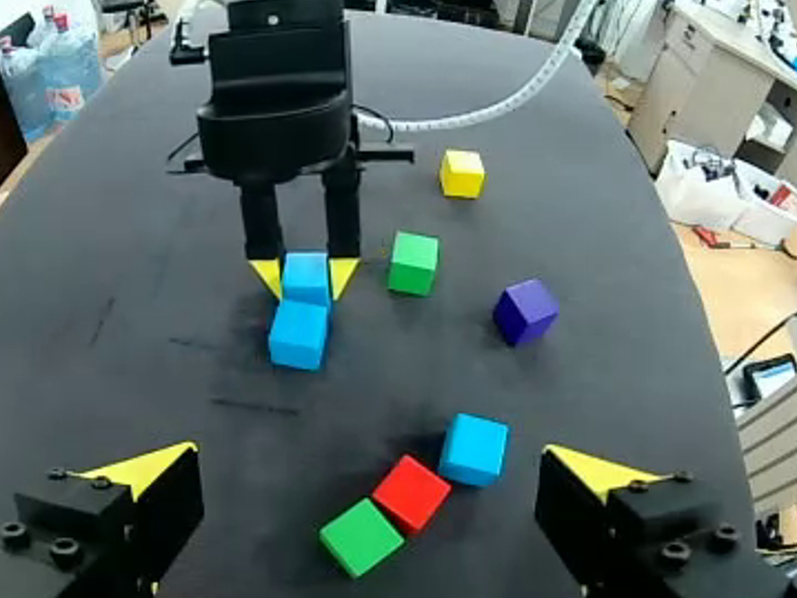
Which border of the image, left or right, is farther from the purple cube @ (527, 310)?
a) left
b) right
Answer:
a
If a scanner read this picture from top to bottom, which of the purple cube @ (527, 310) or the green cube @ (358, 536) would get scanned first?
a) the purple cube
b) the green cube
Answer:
a
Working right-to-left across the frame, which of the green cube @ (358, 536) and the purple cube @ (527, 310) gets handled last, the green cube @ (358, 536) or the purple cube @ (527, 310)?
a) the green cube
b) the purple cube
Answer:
a
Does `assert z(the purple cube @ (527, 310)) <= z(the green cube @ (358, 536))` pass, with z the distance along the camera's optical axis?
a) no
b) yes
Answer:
a
